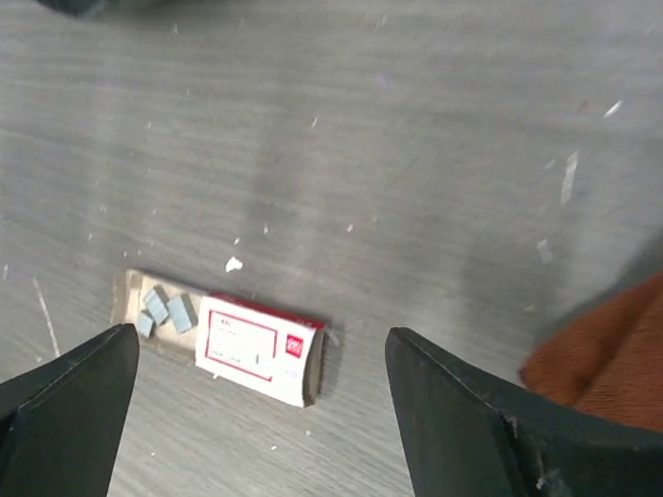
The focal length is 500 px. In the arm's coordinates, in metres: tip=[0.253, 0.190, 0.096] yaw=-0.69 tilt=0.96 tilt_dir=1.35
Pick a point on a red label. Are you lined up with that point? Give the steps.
Red label: at (292, 342)
Spot straight below the gripper: (365, 311)
Gap right in the image: about -0.031 m
Gap up in the image: about -0.016 m
Image right, in the arm's axes = (cos(yaw), sin(yaw)) = (cos(-0.69), sin(-0.69)) = (0.771, -0.637)
Image up, in the arm's axes = (-sin(yaw), cos(yaw)) = (0.637, 0.771)
Move = gap right * image right + gap up * image up = -0.031 * (0.771, -0.637) + (-0.016) * (0.637, 0.771) = (-0.034, 0.007) m
Target = tip + move = (0.253, 0.190) + (-0.034, 0.007) = (0.219, 0.197) m
Distance to move = sqrt((-0.034)^2 + 0.007^2) = 0.035 m
Lined up (within 0.02 m)? 0.035 >= 0.02, so no
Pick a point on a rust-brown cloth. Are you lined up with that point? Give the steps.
Rust-brown cloth: at (608, 366)
Spot straight below the gripper: (365, 311)
Gap right in the image: about 0.090 m
Gap up in the image: about -0.010 m
Image right, in the arm's axes = (cos(yaw), sin(yaw)) = (cos(-0.69), sin(-0.69)) = (0.771, -0.637)
Image up, in the arm's axes = (-sin(yaw), cos(yaw)) = (0.637, 0.771)
Move = gap right * image right + gap up * image up = 0.090 * (0.771, -0.637) + (-0.010) * (0.637, 0.771) = (0.063, -0.065) m
Target = tip + move = (0.253, 0.190) + (0.063, -0.065) = (0.316, 0.125) m
Distance to move = sqrt(0.063^2 + (-0.065)^2) = 0.091 m
Lined up (within 0.02 m)? 0.091 >= 0.02, so no
